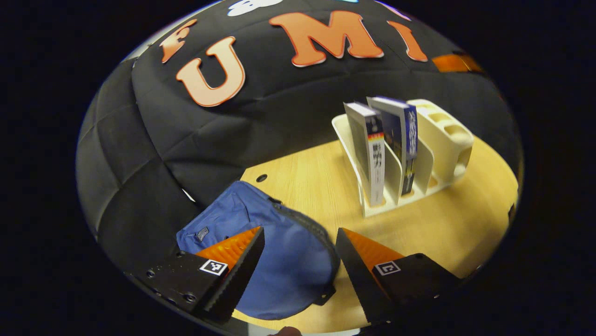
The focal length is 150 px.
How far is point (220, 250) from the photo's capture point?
89 mm

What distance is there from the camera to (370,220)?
303 millimetres

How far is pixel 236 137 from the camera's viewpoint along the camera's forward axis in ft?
2.023

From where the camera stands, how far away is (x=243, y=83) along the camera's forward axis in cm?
42.9

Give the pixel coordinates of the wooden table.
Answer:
[446,224]

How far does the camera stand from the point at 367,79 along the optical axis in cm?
42.2

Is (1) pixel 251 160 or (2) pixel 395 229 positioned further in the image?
(1) pixel 251 160

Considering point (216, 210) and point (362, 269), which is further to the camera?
point (216, 210)

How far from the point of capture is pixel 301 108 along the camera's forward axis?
1.742 feet

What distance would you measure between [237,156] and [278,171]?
9.67 inches

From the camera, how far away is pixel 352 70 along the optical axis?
40.4 cm

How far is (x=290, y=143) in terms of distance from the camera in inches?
25.79

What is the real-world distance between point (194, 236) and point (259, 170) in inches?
17.87

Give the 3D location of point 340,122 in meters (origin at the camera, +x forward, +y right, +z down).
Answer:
(0.407, 0.129, -0.158)

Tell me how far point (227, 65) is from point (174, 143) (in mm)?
485

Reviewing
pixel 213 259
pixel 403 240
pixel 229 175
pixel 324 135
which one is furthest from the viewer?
pixel 229 175

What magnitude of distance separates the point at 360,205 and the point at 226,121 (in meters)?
0.612

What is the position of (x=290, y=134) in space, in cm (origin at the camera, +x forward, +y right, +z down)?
(61.9, -3.0, -17.4)
